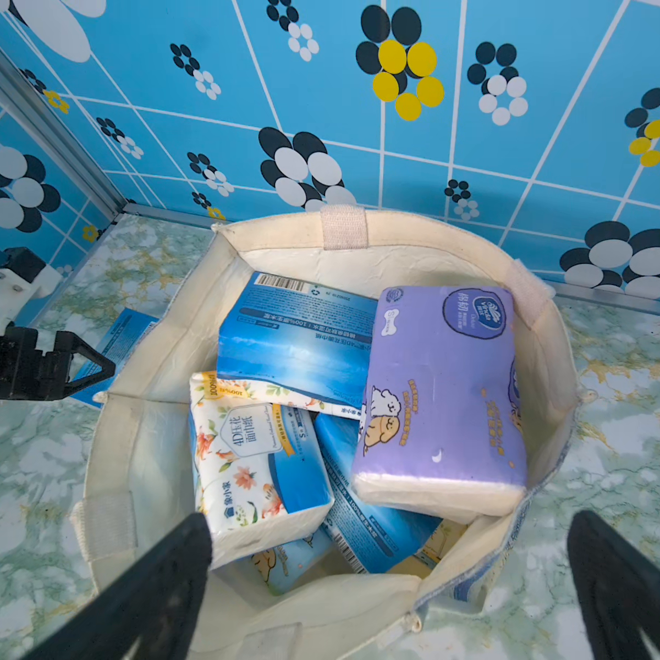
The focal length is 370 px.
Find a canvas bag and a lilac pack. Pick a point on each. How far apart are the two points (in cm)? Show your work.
Canvas bag: at (357, 251), depth ≈ 31.6 cm
Lilac pack: at (438, 461), depth ≈ 20.4 cm
Difference in the image plane ≈ 13.9 cm
Depth difference = 31.6 - 20.4 = 11.2 cm
Total distance = sqrt(difference in the image plane^2 + depth difference^2) = sqrt(13.9^2 + 11.2^2) = 17.9 cm
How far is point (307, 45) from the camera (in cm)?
43.0
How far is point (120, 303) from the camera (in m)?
0.618
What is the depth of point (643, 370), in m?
0.518
